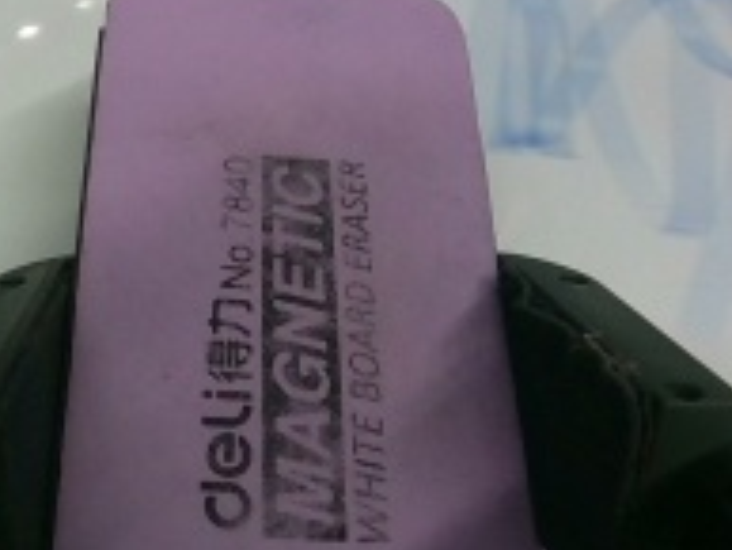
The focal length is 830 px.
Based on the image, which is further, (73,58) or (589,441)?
(73,58)

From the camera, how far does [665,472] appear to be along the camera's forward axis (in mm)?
72

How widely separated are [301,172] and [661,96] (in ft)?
0.30

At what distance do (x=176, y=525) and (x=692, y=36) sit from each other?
0.14 m

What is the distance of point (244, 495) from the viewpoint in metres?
0.08

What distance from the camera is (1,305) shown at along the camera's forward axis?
0.08 meters

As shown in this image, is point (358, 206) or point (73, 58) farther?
point (73, 58)

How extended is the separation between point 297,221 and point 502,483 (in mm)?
34

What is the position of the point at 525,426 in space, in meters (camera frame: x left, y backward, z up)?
(-0.016, -0.087, -0.015)

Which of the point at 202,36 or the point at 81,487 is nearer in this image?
the point at 81,487

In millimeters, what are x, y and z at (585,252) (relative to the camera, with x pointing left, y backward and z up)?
(-35, -143, 4)

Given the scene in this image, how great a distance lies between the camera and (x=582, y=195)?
0.15 meters

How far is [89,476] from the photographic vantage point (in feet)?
0.24

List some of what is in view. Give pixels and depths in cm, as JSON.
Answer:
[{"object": "blue scribble", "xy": [665, 66], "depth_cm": 16.5}, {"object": "purple magnetic whiteboard eraser", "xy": [293, 388], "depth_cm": 8.2}]

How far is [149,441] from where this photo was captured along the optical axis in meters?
0.08

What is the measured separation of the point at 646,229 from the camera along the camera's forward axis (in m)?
0.15

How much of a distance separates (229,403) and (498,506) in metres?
0.03

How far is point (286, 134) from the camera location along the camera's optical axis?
0.310 feet
